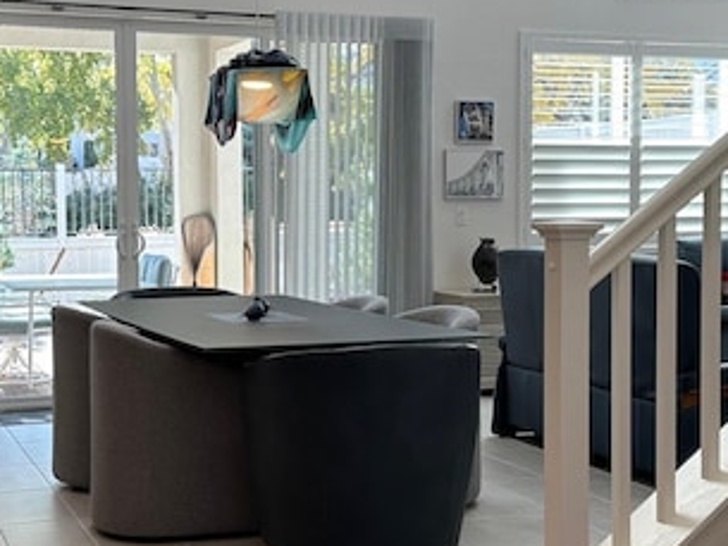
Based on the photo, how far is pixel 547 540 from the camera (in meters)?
3.16

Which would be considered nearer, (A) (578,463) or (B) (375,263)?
(A) (578,463)

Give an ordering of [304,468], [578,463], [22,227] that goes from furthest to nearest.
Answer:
[22,227], [304,468], [578,463]

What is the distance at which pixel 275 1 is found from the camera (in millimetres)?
8206

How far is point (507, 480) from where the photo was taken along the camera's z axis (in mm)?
5999

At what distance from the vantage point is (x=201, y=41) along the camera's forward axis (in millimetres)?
8166

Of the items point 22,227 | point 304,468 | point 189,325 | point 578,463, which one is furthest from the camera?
point 22,227

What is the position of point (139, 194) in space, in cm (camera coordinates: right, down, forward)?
(-137, -48, 815)

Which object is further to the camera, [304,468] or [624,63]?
[624,63]

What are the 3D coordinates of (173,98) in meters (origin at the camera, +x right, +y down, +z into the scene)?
(-1.17, -1.06, 8.16)

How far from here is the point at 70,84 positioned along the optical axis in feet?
25.9

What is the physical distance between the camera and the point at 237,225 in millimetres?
8322

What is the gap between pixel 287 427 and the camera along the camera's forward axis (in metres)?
4.43

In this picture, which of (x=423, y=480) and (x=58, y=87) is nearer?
(x=423, y=480)

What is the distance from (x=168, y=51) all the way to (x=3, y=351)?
2.05 m

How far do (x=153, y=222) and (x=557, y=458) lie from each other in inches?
214

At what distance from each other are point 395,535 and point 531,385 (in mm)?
2432

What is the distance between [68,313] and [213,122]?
1171 mm

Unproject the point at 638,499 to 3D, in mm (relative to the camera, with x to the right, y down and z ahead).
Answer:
(1108, 916, 5485)

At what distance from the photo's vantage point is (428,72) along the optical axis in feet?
28.0

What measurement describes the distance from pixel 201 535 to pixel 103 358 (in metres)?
0.74

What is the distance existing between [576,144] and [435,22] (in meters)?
1.29

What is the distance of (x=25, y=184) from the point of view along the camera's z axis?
787cm
